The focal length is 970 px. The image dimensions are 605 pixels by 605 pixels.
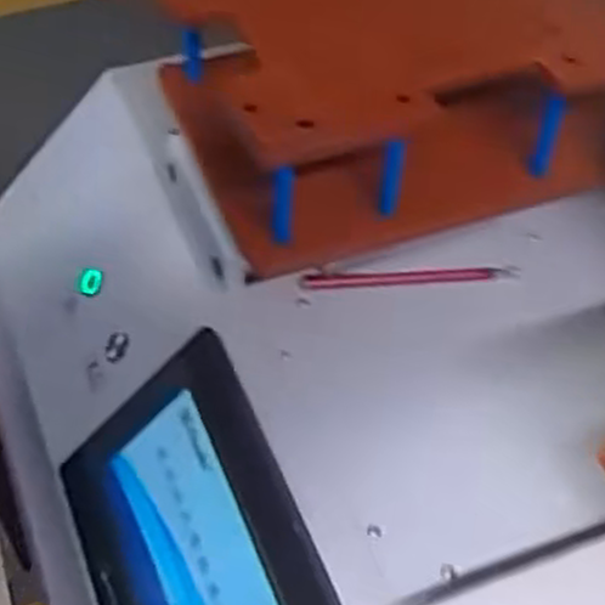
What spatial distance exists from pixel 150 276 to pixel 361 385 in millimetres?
168

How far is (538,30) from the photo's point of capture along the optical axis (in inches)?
21.10

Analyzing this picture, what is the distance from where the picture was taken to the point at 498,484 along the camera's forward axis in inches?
20.06

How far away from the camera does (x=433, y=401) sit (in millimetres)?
549

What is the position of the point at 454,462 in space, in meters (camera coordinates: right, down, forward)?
(0.082, 0.086, 0.520)

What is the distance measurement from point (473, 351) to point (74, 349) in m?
0.268

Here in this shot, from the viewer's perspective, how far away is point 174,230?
63.0cm

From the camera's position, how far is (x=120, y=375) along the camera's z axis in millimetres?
617

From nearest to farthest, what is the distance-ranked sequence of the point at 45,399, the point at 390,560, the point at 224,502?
the point at 390,560
the point at 224,502
the point at 45,399

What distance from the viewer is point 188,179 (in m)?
0.631

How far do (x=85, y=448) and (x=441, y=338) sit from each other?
0.233 m

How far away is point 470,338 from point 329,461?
12.0 cm

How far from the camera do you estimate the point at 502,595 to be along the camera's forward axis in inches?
17.18

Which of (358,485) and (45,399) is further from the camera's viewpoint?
(45,399)

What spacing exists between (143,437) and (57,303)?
156 mm

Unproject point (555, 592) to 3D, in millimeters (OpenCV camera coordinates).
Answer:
(114, 131, 438)

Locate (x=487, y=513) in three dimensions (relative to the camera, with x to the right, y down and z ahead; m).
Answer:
(0.095, 0.108, 0.499)

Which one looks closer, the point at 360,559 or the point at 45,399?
the point at 360,559

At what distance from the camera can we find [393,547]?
0.484 metres

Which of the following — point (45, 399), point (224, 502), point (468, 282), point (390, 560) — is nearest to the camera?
point (390, 560)

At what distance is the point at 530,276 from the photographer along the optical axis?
1.963ft

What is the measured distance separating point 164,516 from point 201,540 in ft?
0.094

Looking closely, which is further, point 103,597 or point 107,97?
point 107,97
